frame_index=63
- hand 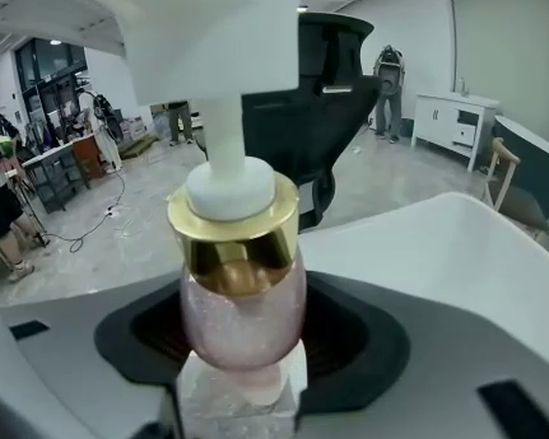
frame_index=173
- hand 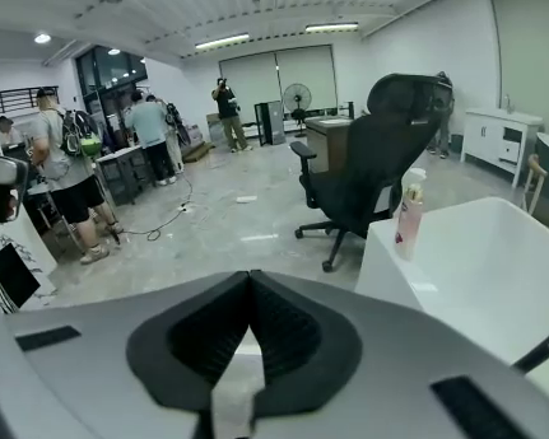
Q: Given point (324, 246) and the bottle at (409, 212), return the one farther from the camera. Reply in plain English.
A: Point (324, 246) is the farther one.
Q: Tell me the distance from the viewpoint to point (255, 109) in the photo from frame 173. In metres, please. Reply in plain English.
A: 3.95 m or so.
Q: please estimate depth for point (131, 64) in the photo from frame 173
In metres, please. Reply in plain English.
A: Depth: 3.95 m.
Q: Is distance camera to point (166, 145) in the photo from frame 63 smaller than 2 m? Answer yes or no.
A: no
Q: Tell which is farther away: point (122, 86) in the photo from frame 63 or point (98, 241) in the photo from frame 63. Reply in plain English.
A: point (122, 86) in the photo from frame 63
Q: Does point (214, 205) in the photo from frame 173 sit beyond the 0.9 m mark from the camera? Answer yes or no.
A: yes
